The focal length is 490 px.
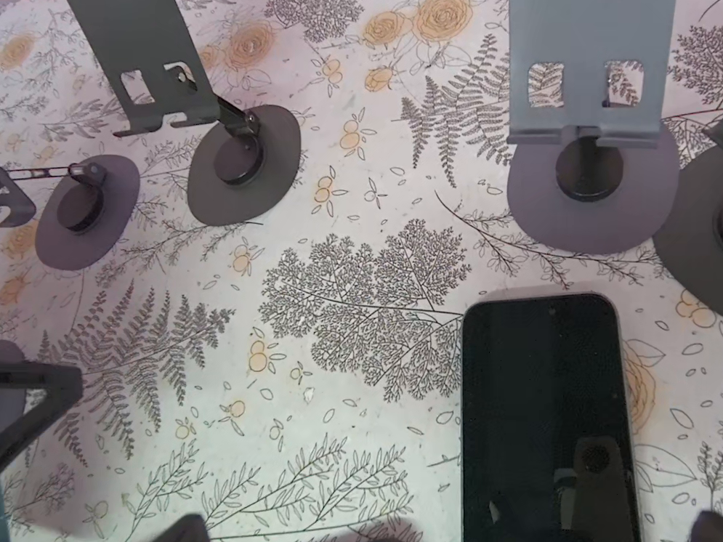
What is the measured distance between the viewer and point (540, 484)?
7.59 inches

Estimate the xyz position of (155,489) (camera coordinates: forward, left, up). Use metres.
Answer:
(0.280, 0.103, -0.106)

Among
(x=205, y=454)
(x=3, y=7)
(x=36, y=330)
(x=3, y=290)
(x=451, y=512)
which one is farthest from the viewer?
(x=3, y=7)

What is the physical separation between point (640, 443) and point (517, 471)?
0.053m

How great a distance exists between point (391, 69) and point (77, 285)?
244 mm

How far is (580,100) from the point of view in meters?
0.179

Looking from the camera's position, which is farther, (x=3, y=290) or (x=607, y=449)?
(x=3, y=290)

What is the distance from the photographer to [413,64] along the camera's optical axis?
307mm

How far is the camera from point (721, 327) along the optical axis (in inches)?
7.30

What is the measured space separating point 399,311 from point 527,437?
0.286 feet

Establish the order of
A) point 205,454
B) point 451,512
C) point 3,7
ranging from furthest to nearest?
point 3,7 > point 205,454 > point 451,512

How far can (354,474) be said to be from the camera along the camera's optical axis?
0.236 m

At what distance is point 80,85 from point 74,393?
28.6 centimetres

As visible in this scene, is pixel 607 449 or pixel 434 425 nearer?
pixel 607 449

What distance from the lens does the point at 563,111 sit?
18.4 cm

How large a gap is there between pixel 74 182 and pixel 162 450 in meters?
0.214

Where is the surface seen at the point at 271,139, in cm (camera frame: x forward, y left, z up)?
(33.2, 5.5, 8.0)

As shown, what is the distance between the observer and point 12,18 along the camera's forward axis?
1.737 ft

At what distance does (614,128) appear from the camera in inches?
6.89

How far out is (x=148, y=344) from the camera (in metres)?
0.316

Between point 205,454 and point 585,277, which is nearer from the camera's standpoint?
point 585,277

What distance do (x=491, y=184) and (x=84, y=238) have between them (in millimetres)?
281

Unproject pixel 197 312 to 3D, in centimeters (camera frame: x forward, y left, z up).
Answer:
(30.9, 9.2, -2.2)
